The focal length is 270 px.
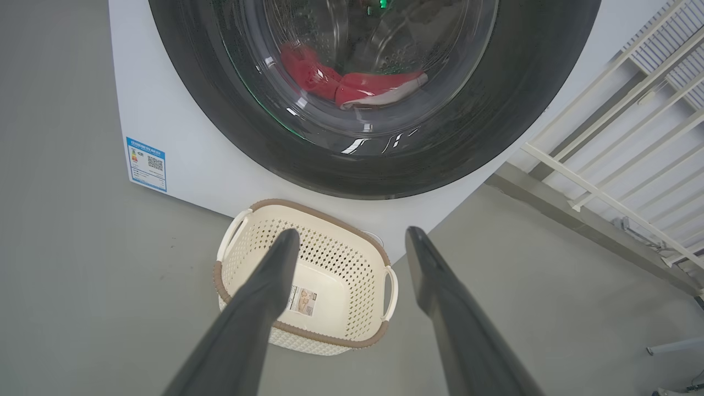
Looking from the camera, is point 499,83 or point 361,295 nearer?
point 499,83

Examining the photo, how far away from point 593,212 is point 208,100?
2.043 m

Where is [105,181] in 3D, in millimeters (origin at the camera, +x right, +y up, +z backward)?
(-493, 23, -519)

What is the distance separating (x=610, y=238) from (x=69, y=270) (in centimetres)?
215.9

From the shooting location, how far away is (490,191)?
128.9 centimetres

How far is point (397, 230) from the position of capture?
0.556 m

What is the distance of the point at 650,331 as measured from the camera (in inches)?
42.39

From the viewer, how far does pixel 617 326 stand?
38.94 inches

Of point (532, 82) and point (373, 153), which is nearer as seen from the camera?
point (532, 82)

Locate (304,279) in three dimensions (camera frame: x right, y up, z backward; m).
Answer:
(-0.100, -0.182, -0.566)

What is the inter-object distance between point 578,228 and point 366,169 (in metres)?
1.606

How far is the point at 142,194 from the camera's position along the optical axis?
0.537m

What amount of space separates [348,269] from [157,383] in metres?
0.359

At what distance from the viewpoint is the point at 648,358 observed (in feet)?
3.068

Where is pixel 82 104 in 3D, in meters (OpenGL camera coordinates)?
(-0.640, 0.210, -0.605)

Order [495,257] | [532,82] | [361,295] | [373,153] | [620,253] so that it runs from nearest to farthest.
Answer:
[532,82], [373,153], [361,295], [495,257], [620,253]

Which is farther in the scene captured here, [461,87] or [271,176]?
[271,176]

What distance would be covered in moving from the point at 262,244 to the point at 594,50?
1.985 feet

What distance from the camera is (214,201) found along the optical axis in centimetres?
53.9

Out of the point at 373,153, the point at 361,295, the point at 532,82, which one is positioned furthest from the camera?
the point at 361,295

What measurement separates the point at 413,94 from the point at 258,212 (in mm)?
333

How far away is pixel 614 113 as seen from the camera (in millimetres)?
1210

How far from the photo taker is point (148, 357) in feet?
1.244
